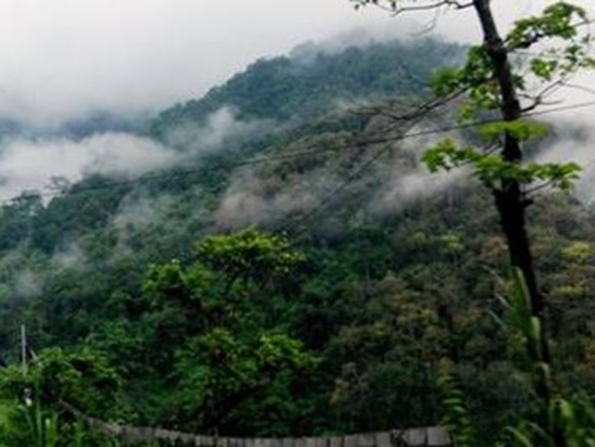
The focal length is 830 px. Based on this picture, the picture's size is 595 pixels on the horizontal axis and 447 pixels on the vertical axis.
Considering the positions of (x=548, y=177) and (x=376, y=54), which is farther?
(x=376, y=54)

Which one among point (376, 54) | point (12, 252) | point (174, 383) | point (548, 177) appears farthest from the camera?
point (376, 54)

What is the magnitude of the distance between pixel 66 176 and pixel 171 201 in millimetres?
35583

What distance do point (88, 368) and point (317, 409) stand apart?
10550 millimetres

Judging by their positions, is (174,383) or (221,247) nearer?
(221,247)

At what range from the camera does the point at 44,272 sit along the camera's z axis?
44.2m

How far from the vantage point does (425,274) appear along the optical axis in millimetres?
26578

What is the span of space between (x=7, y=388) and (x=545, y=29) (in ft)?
38.3

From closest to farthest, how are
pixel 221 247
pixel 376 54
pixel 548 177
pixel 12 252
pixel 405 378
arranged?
pixel 548 177
pixel 221 247
pixel 405 378
pixel 12 252
pixel 376 54

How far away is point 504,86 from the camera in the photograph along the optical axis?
427 centimetres

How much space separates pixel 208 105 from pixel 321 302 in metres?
42.2

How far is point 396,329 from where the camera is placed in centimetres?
2453

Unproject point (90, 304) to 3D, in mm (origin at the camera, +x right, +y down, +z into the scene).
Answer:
(-8621, 3367, 33841)

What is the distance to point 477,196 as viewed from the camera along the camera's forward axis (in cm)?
3230

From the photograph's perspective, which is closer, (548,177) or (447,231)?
(548,177)

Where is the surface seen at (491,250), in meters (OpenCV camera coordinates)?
(6.04, 0.84, 26.26)

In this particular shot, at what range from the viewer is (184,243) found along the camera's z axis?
37395mm

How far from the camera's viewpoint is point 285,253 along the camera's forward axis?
1314 centimetres

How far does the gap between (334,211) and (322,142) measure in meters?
6.24

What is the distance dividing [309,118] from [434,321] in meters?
31.0

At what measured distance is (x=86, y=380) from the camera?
16991mm

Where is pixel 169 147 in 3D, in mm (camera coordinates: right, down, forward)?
(-10975, -6497, 70119)

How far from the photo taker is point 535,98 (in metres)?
4.28
